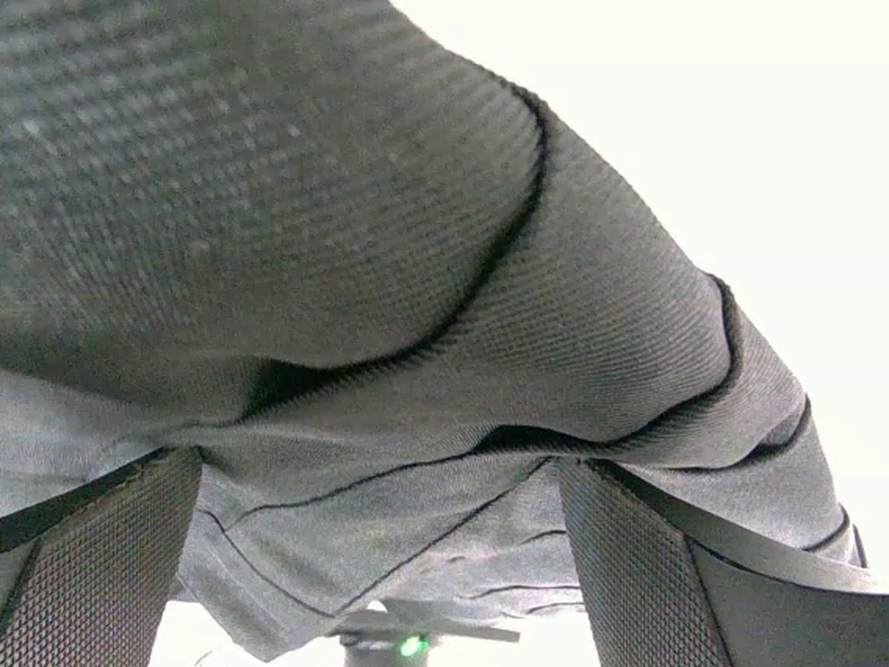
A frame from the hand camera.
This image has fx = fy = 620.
> What's the z-distance of the black fabric at (271, 235) from the camera? Tell me briefly.
That's 7.0 cm.
> For the black fabric at (271, 235), what's the left/right correction for the gripper? Tell me briefly.
Close to 0.9 cm left.
